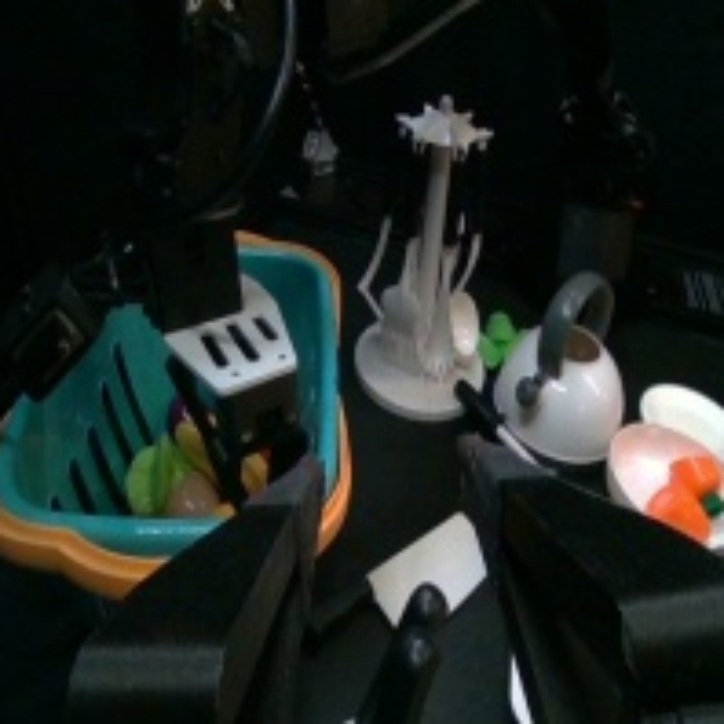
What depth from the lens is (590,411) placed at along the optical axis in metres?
0.458

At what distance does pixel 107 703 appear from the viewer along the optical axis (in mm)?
71

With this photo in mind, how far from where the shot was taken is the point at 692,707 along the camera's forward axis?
0.223 ft

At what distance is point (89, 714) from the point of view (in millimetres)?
70

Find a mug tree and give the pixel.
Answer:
(444, 243)

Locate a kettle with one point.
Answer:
[564,382]
